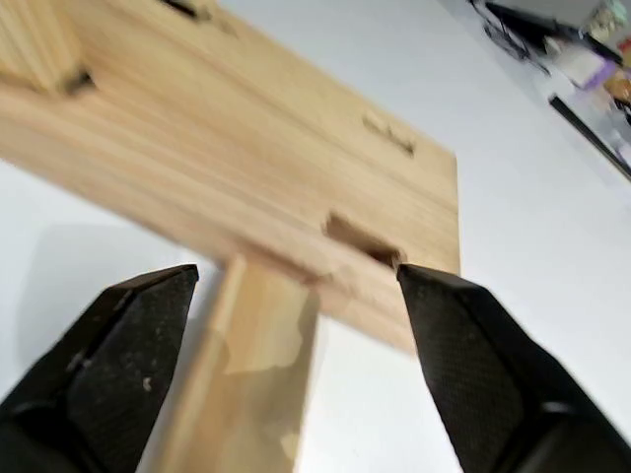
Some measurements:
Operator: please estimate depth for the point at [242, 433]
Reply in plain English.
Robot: Roughly 9.1 centimetres from the viewpoint.
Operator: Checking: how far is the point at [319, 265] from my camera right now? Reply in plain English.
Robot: The depth is 12.4 centimetres.
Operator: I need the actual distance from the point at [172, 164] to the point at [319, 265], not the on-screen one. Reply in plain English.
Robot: approx 6.8 centimetres
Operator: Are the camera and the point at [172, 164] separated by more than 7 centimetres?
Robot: Yes
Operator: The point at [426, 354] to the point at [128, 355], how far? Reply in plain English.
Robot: Best guess: 7.4 centimetres.
